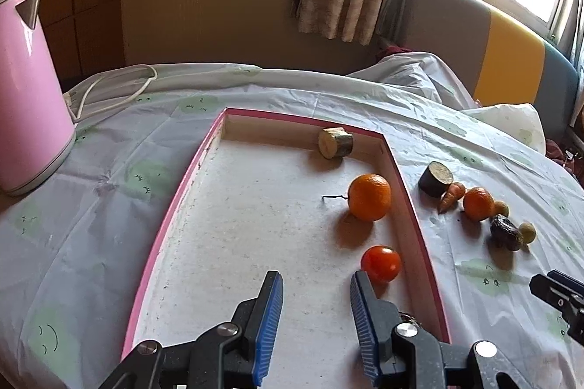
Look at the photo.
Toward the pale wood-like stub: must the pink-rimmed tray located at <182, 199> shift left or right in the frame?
right
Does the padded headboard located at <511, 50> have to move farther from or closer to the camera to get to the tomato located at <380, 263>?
closer
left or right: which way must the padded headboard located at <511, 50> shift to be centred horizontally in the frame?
left
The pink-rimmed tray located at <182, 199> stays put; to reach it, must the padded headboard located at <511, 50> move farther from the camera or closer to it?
closer
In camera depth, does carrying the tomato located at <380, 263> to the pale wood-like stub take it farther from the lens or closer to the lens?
farther
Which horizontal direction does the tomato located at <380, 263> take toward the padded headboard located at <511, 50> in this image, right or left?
right
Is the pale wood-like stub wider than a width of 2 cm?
yes
